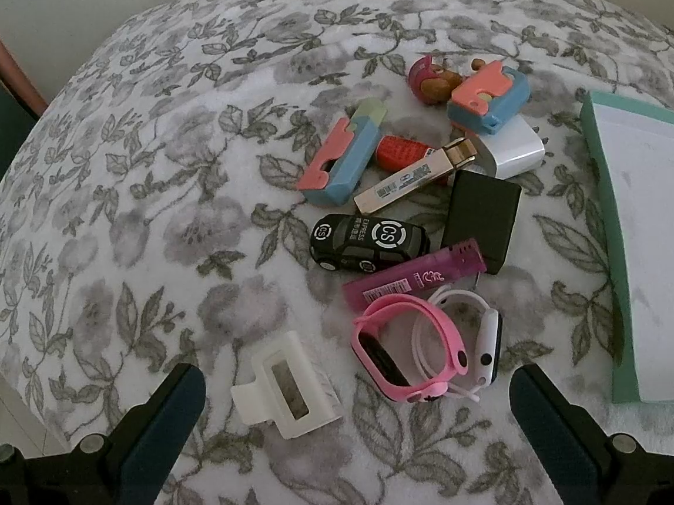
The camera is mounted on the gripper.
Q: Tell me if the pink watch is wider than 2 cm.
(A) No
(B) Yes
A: (B) Yes
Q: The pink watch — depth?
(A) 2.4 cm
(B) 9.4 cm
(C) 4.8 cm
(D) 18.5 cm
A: (D) 18.5 cm
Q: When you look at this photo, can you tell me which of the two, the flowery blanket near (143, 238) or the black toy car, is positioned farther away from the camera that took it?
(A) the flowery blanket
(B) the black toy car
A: (A) the flowery blanket
